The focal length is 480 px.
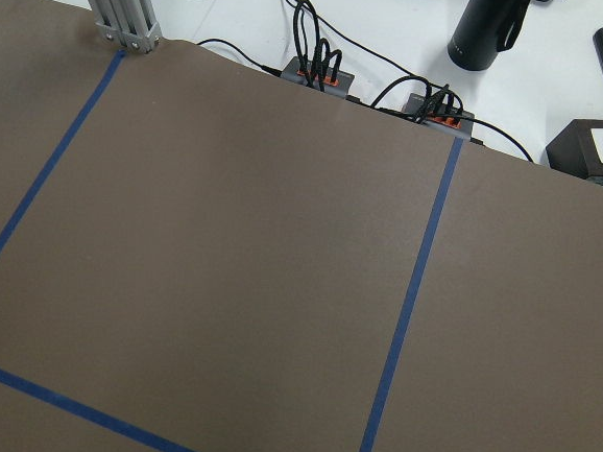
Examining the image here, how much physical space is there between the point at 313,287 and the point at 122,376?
0.631 ft

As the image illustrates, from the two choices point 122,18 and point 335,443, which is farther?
point 122,18

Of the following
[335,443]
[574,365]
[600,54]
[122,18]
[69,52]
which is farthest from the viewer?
[600,54]

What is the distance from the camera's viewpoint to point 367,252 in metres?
0.489

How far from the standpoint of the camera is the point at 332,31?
2.379 feet

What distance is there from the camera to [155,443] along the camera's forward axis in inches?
16.32

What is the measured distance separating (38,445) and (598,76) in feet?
2.765

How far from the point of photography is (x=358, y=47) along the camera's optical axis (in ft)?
2.347

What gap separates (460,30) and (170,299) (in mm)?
538

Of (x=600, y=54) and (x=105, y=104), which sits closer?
(x=105, y=104)

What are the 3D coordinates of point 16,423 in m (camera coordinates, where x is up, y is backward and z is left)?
(-0.170, -0.413, 0.247)

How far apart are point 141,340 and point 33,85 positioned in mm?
322

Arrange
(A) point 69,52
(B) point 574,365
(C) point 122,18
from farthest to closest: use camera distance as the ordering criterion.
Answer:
(A) point 69,52, (C) point 122,18, (B) point 574,365

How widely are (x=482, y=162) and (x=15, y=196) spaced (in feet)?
1.634

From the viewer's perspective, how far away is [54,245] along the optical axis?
1.550ft

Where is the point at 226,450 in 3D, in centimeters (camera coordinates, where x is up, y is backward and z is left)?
(-19.3, -41.6, 6.4)

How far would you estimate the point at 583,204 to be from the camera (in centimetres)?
52.3

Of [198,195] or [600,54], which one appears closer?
[198,195]

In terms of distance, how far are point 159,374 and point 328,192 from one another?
0.243m

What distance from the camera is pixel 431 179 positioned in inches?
20.61

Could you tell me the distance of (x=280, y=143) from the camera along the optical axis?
1.733 feet

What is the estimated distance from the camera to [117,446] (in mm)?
412

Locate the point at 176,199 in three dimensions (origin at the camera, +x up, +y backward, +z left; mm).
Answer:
(27, -497, 129)
